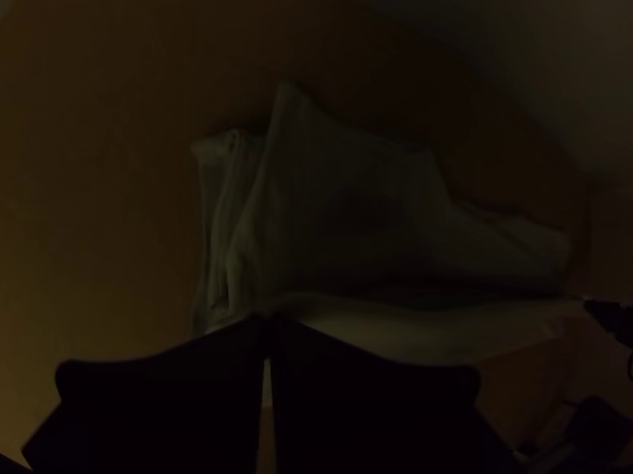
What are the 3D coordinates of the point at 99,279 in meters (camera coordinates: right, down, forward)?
(-0.155, 0.031, 0.178)

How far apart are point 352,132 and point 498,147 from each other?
26.2 cm

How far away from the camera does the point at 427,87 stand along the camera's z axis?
316 mm

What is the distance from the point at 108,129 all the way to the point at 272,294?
0.585 feet

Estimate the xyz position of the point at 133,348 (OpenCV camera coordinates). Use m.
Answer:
(-0.133, 0.084, 0.185)

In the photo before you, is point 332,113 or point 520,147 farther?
point 520,147

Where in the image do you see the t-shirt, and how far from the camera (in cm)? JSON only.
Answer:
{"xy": [358, 211], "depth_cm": 21.4}

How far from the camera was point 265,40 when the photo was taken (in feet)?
0.788

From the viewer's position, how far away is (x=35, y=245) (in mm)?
156

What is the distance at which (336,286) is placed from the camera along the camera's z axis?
20.6 cm

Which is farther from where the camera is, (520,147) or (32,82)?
(520,147)

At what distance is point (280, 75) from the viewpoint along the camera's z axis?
0.243 metres

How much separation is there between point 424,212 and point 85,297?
294 millimetres

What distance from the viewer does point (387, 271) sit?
8.85 inches

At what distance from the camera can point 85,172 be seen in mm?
176

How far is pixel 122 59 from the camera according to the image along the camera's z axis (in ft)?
0.618

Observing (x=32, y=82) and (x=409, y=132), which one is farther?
(x=409, y=132)

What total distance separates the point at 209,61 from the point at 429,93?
0.808 feet
